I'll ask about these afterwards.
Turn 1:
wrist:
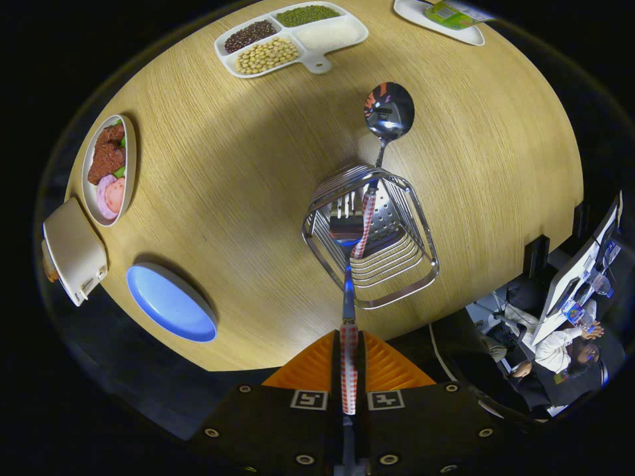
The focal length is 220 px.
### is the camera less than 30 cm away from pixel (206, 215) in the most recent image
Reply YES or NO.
YES

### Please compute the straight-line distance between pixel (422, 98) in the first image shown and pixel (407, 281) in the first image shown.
26.6 cm or so.

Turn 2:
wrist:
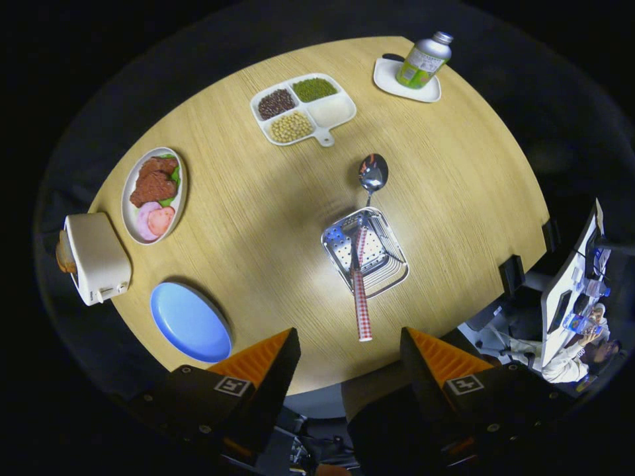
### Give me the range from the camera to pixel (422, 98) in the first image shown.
The camera is 15.8 cm from pixel (422, 98) in the first image shown.

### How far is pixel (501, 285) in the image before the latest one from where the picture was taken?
It's about 28.1 cm away.

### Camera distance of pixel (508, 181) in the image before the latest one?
19.0 cm, roughly.

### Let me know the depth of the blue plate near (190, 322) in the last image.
That's 34.8 cm.

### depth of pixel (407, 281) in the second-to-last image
Somewhere near 27.6 cm.

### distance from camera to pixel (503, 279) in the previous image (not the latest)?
It's 27.4 cm away.

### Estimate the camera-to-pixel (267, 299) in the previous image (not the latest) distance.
Roughly 30.1 cm.

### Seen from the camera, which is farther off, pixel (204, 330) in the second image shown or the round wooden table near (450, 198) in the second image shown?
Pixel (204, 330) in the second image shown is further.

